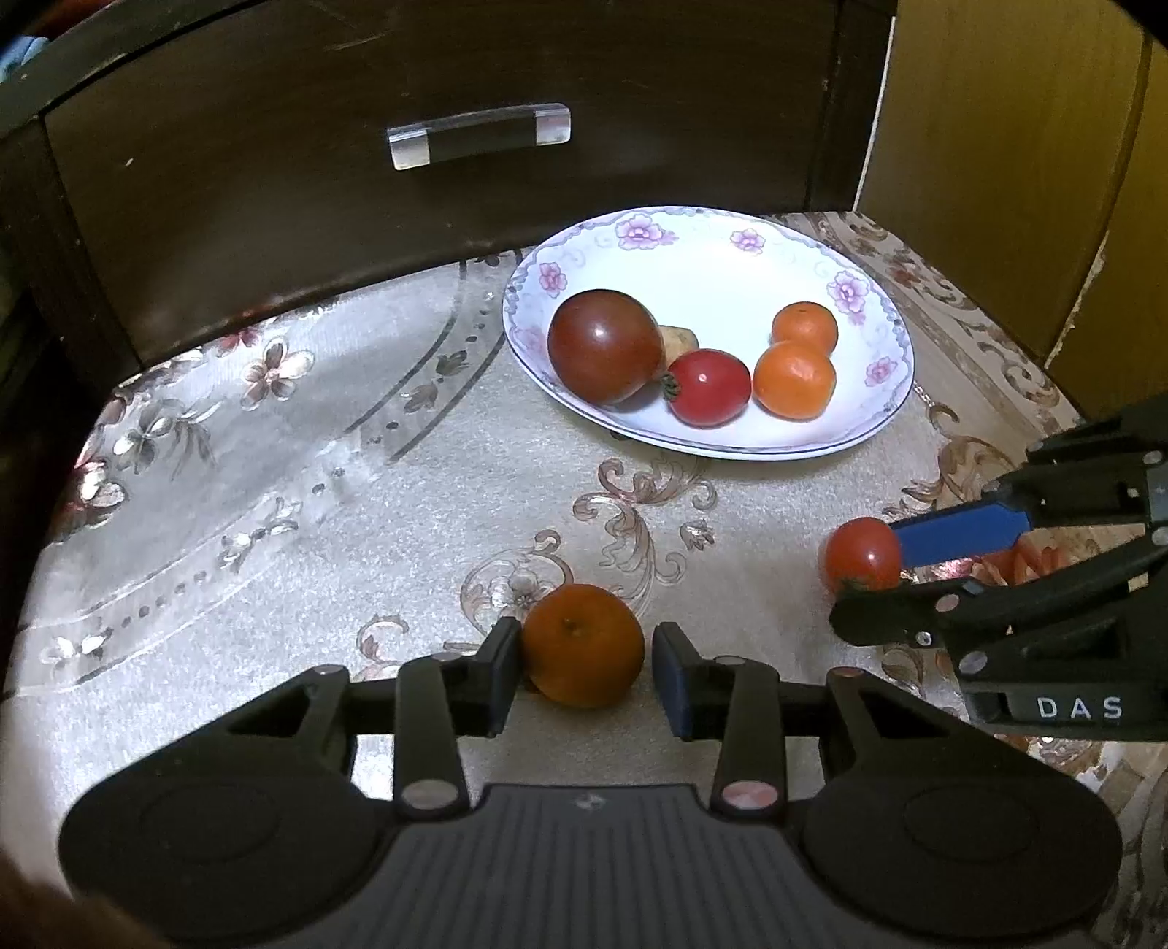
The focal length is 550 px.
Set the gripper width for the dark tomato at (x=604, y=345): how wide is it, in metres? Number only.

0.040

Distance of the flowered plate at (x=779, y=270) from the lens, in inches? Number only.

10.2

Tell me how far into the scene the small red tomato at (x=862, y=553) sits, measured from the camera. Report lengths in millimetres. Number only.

158

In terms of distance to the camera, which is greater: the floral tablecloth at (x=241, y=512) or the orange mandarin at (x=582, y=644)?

floral tablecloth

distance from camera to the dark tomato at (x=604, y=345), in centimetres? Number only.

17.9

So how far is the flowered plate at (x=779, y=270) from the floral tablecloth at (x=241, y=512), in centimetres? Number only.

28.3

